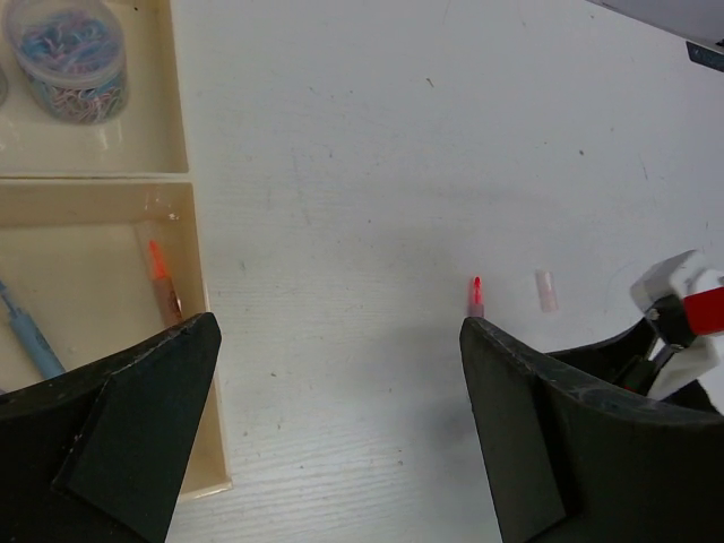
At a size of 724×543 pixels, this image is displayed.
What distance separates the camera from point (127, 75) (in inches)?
11.25

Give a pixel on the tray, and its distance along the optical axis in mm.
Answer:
[187,227], 266 mm

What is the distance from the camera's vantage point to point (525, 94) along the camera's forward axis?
0.48 meters

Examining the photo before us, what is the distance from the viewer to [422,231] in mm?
392

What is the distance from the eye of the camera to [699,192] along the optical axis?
0.59m

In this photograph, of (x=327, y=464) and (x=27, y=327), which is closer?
(x=27, y=327)

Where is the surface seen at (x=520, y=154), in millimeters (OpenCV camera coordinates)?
(174, -126, 461)

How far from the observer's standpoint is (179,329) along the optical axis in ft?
0.41

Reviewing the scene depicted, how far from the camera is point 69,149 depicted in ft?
0.94

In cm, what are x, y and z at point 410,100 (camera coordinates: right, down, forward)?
(5.3, -16.4, 41.4)

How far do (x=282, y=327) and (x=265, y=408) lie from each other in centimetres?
5.8

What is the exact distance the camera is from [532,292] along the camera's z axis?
430 mm

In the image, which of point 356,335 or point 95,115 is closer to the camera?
point 95,115

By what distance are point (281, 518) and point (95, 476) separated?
0.827 ft

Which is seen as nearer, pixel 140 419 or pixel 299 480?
pixel 140 419

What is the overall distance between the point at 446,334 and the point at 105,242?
268 mm

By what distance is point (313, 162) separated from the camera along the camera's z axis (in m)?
0.36

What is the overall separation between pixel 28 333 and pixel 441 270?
0.988ft
